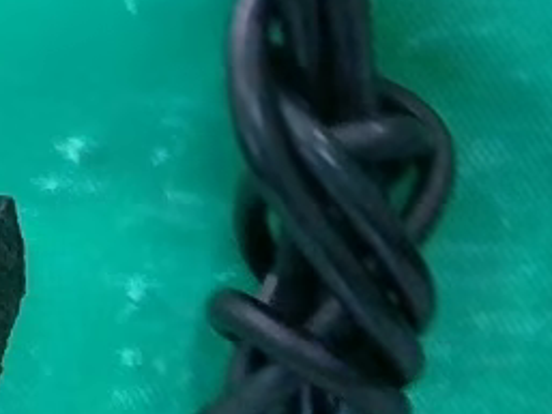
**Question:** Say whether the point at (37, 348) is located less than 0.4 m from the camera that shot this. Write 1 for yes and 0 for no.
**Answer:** 1

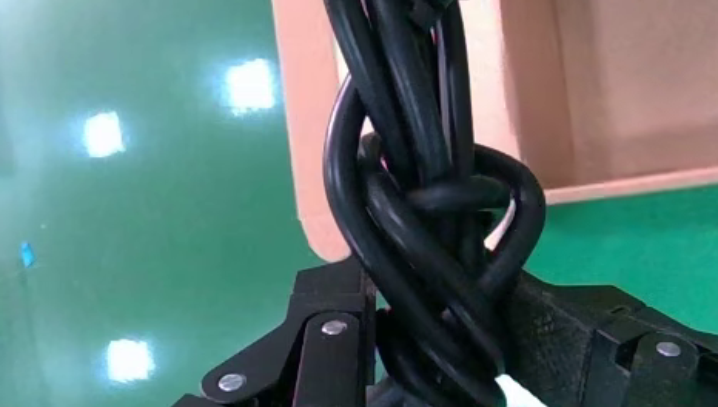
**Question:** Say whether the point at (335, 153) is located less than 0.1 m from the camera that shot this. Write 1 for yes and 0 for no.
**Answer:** 0

